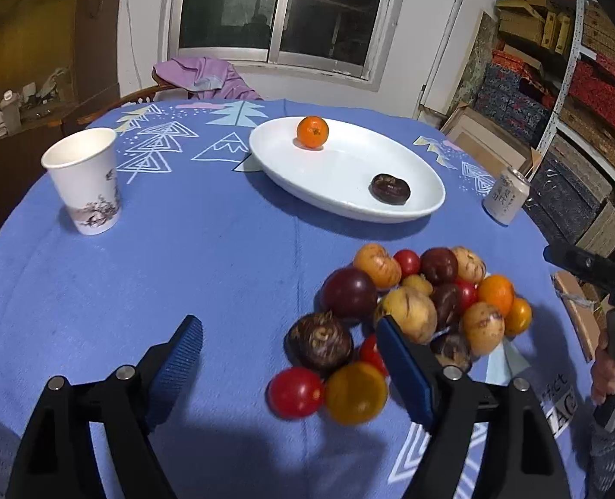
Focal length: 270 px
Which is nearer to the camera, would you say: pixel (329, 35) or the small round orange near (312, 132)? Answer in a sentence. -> The small round orange near (312, 132) is nearer the lens.
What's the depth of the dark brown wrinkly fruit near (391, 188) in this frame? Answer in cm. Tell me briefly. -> Around 28.6 centimeters.
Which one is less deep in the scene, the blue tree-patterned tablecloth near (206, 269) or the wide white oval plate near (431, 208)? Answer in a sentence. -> I'd say the blue tree-patterned tablecloth.
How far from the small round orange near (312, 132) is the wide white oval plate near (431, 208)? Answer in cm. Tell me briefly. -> 19.2 centimeters
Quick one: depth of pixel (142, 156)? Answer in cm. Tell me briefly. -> Around 29.1 centimeters.
